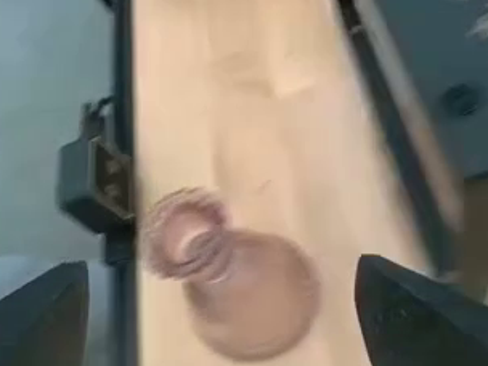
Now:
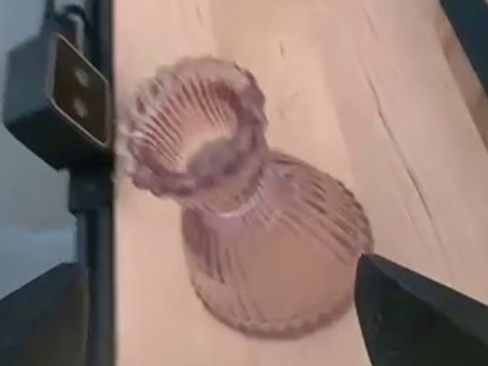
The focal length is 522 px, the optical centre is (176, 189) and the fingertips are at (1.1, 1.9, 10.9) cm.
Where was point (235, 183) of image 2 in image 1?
[216, 261]
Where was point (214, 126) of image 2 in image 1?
[201, 225]
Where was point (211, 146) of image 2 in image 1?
[200, 238]
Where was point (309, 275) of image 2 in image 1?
[273, 315]
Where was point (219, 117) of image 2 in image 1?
[204, 224]
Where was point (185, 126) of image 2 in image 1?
[183, 228]
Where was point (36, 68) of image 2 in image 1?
[80, 165]
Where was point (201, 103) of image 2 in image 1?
[192, 216]
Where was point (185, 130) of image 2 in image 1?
[183, 231]
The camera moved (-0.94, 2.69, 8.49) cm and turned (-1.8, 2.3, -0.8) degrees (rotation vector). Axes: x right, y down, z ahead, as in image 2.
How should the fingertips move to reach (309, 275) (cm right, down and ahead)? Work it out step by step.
Same point in image 1: (273, 315)
Lens distortion: small
Without the rotation = (273, 315) rotated by (1.8, -2.3, 0.8) degrees = (249, 298)
Parallax in x = 249 − 309 = -60 px
Pixels from centre = 249 − 176 = 73 px
Depth = (focal length × move right − pixels from centre × move ahead) / parallax = (522 × (-0.94) − 73 × 8.49) / (-60) = (-490.68 − 619.77) / (-60) = -1110.45 / (-60) = 18.5 cm
Right of the camera = (x − centre x) × depth / focal length = (309 − 176) × 18.5 / 522 = 4.7 cm
Down from the camera = (y − centre y) × depth / focal length = (275 − 189) × 18.5 / 522 = 3.0 cm
From the fingertips = (right, down, depth) − fingertips = (4.7, 3.0, 18.5) − (1.1, 1.9, 10.9) = (3.6, 1.1, 7.6) cm
Between the fingers? no
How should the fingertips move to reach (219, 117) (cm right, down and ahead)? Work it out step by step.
Same point in image 1: (204, 224)
Lens distortion: small
Without the rotation = (204, 224) rotated by (1.8, -2.3, 0.8) degrees = (183, 208)
Parallax in y = 208 − 117 = 91 px
Pixels from centre = 208 − 189 = 19 px
Depth = (focal length × move down − pixels from centre × move ahead) / parallax = (522 × 2.69 − 19 × 8.49) / 91 = (1404.18 − 161.31) / 91 = 1242.87 / 91 = 13.7 cm
Right of the camera = (x − centre x) × depth / focal length = (219 − 176) × 13.7 / 522 = 1.1 cm
Down from the camera = (y − centre y) × depth / focal length = (117 − 189) × 13.7 / 522 = -1.9 cm
From the fingertips = (right, down, depth) − fingertips = (1.1, -1.9, 13.7) − (1.1, 1.9, 10.9) = (0.0, -3.8, 2.8) cm
Between the fingers? no
